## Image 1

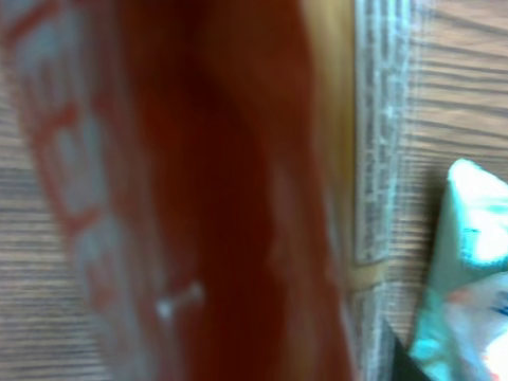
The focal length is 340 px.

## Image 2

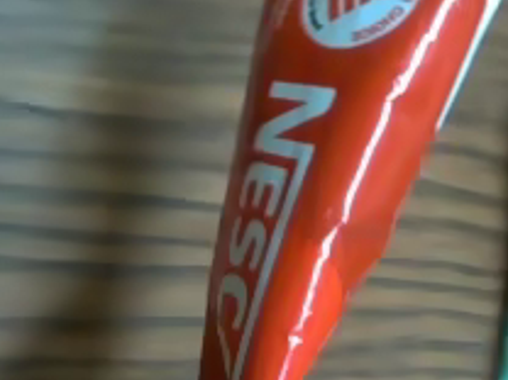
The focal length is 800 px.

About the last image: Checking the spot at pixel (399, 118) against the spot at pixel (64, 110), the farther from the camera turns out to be the spot at pixel (64, 110).
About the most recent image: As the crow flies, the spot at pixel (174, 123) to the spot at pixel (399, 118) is 0.071 meters.
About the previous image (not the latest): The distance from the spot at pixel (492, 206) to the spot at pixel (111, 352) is 0.147 meters.
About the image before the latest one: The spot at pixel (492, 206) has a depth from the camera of 0.112 meters.
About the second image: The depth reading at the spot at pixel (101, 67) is 0.140 meters.
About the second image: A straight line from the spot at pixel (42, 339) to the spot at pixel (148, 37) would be 0.057 meters long.
